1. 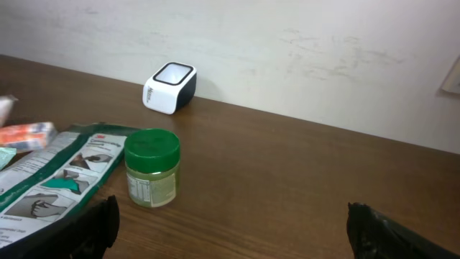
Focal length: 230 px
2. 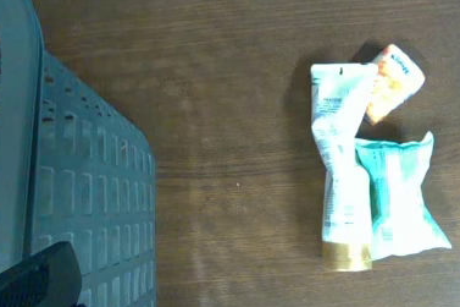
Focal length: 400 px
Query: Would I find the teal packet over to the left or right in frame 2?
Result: Right
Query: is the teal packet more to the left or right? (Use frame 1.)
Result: Left
